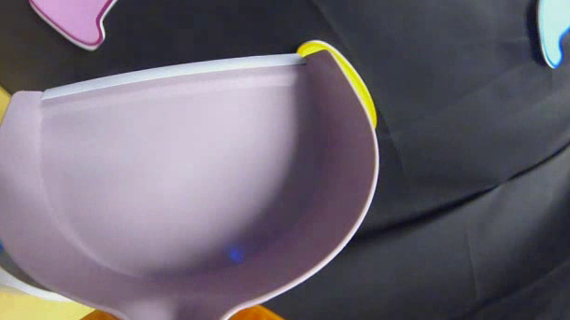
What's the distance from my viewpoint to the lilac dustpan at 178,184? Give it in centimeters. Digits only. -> 15.1
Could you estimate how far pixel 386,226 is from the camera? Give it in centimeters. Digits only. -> 58.3
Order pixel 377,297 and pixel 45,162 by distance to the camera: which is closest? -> pixel 45,162
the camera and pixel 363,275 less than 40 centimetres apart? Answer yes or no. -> No.
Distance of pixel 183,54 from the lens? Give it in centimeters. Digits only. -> 35.1
